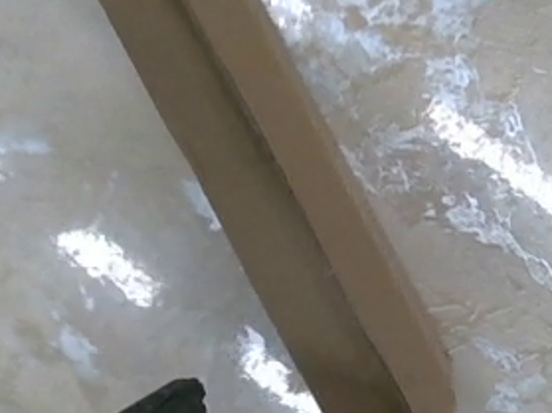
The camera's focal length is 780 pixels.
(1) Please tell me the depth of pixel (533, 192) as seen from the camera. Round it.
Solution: Approximately 25 cm
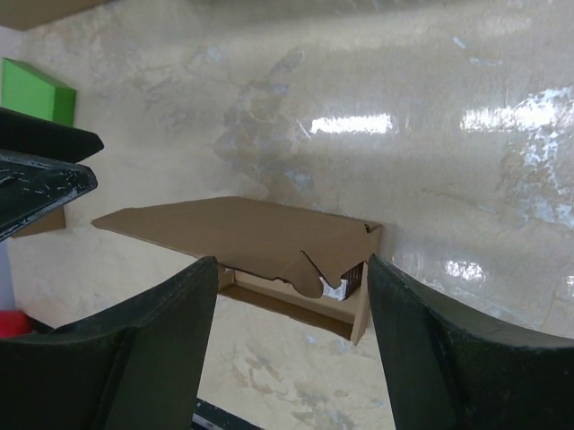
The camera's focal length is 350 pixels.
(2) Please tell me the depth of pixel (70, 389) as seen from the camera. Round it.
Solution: Approximately 5 cm
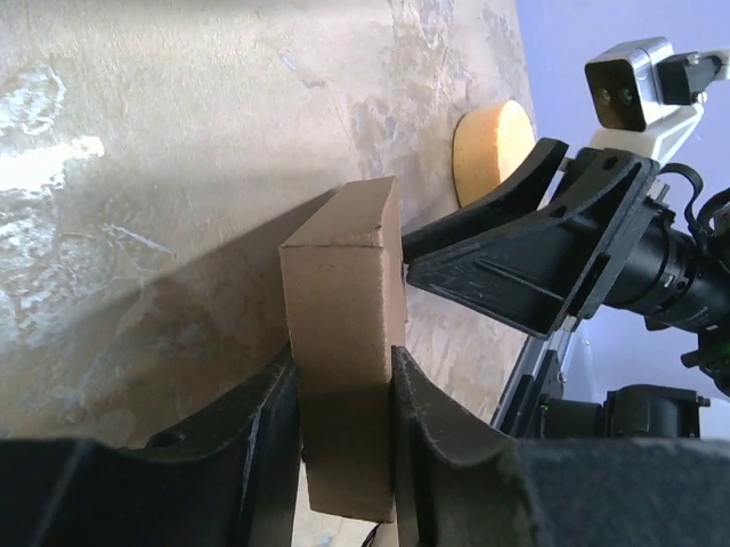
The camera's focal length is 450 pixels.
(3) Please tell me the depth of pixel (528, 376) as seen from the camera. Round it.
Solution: Approximately 49 cm
